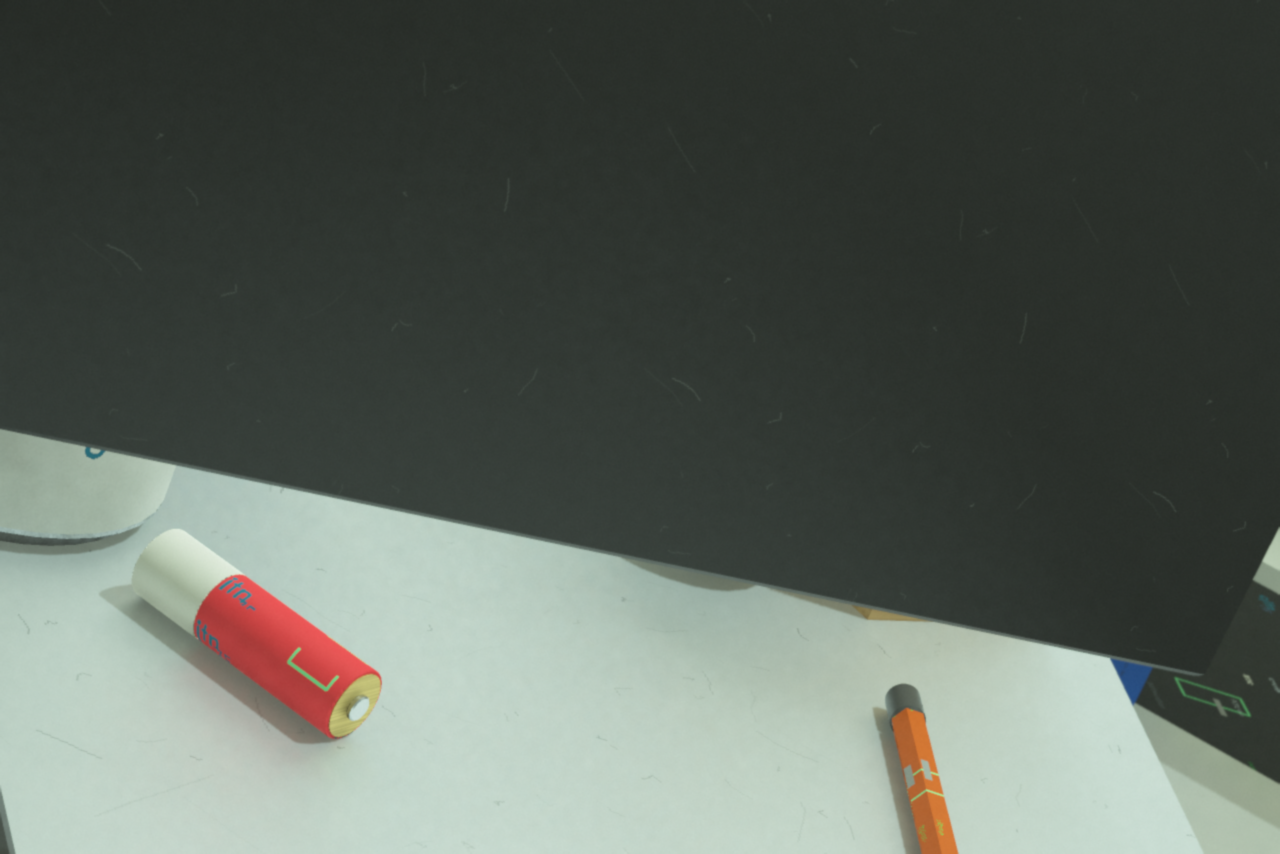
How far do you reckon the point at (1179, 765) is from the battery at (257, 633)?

195 centimetres

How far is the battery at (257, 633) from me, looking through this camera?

Maybe 55 centimetres.

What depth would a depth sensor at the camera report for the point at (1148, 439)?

The point at (1148, 439) sits about 48 centimetres away.

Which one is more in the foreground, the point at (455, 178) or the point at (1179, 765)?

The nearer one is the point at (455, 178).

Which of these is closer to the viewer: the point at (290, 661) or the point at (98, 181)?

The point at (98, 181) is nearer.

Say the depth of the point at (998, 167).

Estimated at 45 centimetres.

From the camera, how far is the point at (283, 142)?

41 centimetres, roughly.

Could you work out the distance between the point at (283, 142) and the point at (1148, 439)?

About 15 centimetres apart.

